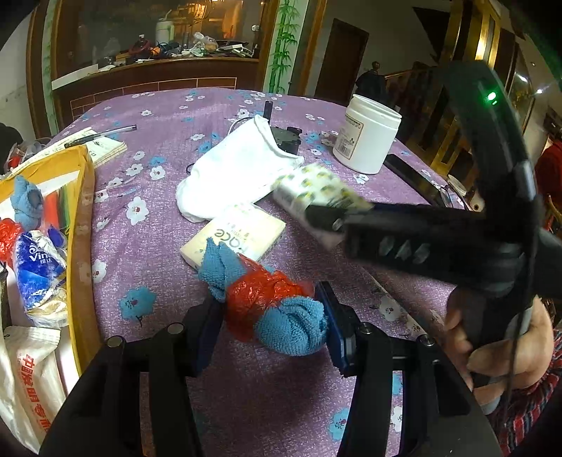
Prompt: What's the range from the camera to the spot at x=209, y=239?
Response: 10.9 centimeters.

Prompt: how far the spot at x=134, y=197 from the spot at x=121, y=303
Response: 10.2 centimeters.

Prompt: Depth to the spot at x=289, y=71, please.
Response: 105.8 centimeters.

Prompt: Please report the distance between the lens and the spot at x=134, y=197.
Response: 17.3 centimeters.

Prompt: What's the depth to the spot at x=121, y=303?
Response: 11.7 centimeters.

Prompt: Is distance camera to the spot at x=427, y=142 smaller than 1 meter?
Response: Nope.

